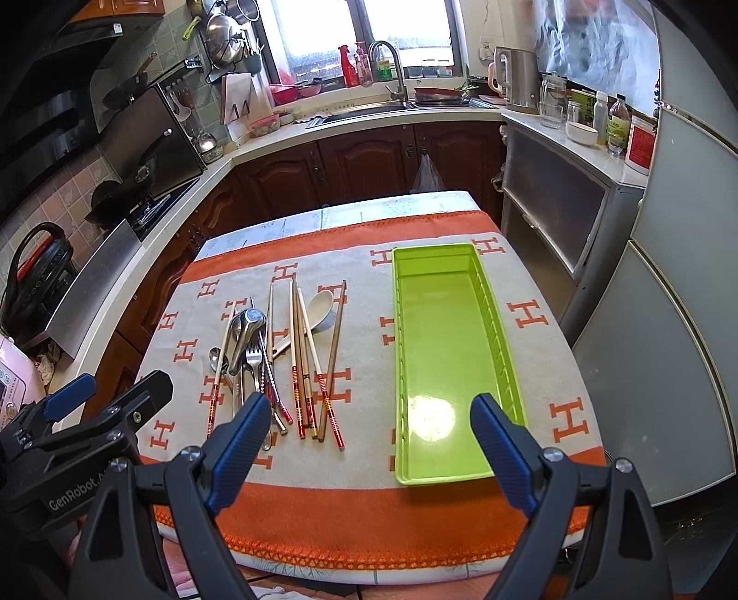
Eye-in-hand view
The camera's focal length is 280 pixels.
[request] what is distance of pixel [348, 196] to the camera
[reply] 107.8 cm
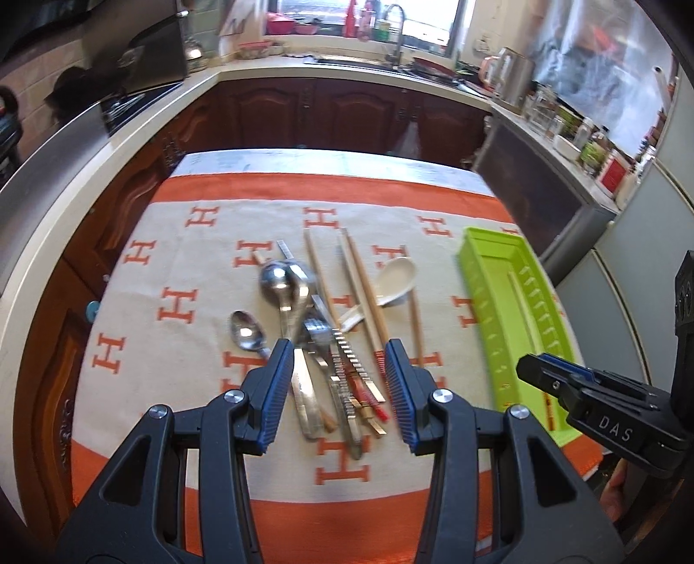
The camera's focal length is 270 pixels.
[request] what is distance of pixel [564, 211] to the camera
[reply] 57.2 cm
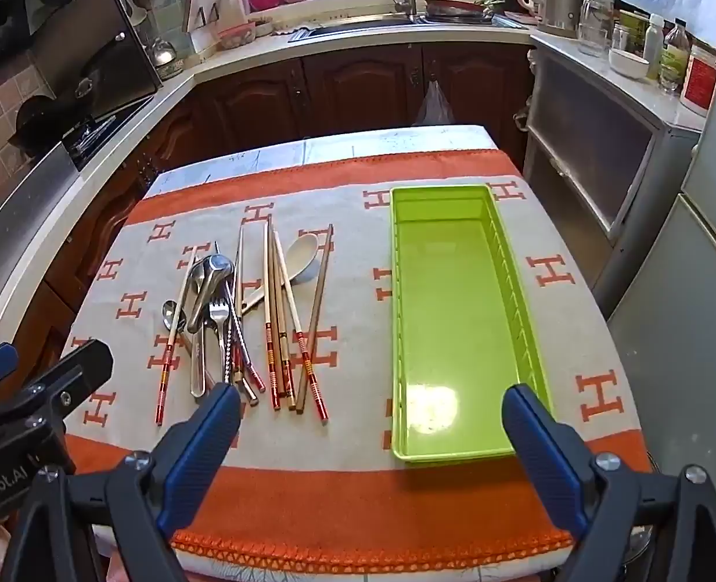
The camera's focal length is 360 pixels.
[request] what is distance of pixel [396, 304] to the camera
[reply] 29.7 cm
